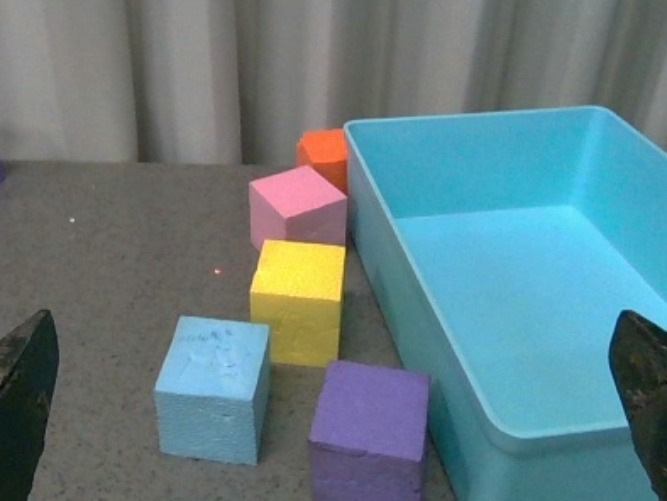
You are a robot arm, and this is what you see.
[request] What width must the gripper clear to close on the yellow block at pixel (298,300) in centimetres?
[reply] 6.1 centimetres.
[request] Which of the yellow block at pixel (298,300) and the turquoise bin at pixel (468,440) is the camera farther from?
[reply] The yellow block.
